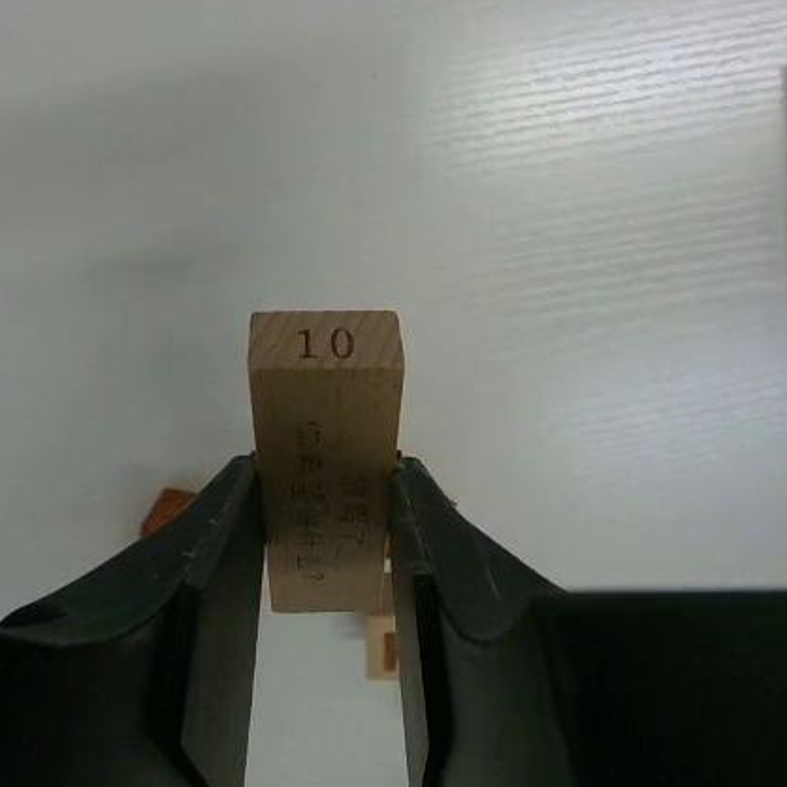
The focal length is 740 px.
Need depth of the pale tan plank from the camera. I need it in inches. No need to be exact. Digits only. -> 5
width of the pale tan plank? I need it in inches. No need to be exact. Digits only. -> 1
